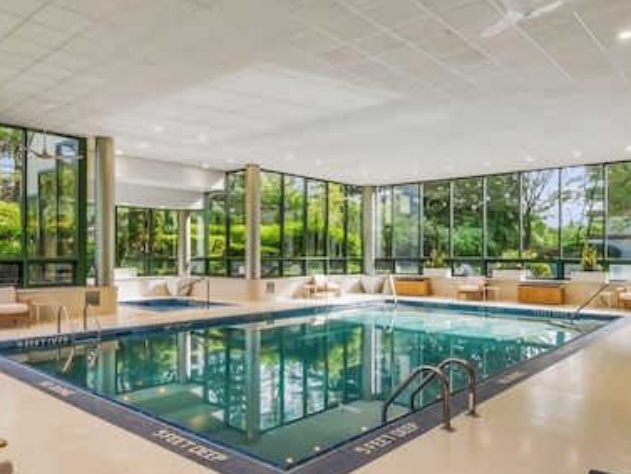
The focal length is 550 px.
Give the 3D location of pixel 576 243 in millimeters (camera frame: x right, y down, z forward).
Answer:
(6929, 141, 14770)

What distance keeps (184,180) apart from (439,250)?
8.03 meters

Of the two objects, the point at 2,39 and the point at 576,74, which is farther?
the point at 576,74

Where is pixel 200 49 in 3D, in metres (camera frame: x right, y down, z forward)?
(-1.32, -2.15, 6.09)

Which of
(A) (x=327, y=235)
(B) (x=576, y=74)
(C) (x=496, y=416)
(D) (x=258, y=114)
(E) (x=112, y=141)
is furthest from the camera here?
(A) (x=327, y=235)

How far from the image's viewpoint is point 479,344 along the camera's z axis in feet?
30.3

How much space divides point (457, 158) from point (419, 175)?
114 inches

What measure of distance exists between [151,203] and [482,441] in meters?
13.3

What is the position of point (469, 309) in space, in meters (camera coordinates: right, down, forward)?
(3.80, 1.74, 13.80)

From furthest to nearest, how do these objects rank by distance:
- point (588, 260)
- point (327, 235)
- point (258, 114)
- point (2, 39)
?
point (327, 235)
point (588, 260)
point (258, 114)
point (2, 39)

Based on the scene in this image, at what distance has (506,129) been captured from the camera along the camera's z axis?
10.2 meters

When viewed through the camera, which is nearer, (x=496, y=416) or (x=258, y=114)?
(x=496, y=416)

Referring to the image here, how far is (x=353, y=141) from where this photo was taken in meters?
11.2

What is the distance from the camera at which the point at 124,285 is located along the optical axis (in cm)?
1580

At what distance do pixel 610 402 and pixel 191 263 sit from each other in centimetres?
1362

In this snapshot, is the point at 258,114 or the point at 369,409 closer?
the point at 369,409

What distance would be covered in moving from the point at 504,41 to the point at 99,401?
5504 millimetres

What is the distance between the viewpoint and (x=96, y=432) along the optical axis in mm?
4323

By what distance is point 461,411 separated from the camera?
497 centimetres

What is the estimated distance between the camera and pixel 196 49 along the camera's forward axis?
609 cm

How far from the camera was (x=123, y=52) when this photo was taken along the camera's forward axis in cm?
623

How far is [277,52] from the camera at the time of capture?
620cm

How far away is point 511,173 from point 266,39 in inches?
463
